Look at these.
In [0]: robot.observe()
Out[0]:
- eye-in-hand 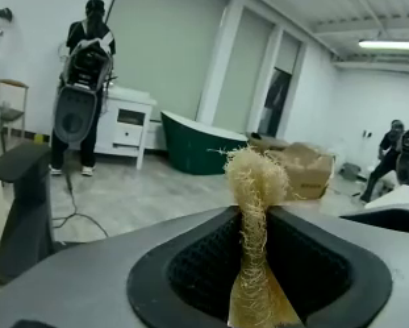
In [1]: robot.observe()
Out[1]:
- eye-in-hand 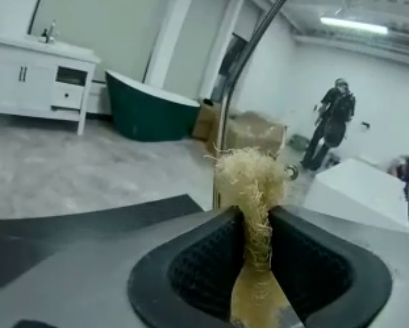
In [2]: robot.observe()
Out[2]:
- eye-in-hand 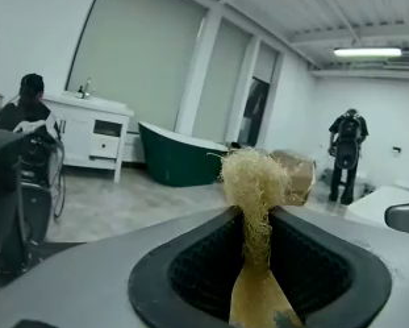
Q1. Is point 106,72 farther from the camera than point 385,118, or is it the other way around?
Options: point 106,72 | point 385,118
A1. point 385,118

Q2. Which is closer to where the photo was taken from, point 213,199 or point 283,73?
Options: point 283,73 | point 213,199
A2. point 213,199

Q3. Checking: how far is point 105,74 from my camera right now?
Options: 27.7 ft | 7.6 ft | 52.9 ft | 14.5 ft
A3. 7.6 ft

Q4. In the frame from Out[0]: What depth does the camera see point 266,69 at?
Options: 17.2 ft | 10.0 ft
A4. 10.0 ft

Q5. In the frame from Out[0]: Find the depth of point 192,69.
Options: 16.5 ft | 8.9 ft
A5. 8.9 ft

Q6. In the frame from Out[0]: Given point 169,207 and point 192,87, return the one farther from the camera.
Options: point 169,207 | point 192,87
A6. point 192,87

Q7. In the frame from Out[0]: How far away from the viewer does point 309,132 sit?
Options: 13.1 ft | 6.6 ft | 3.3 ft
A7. 13.1 ft

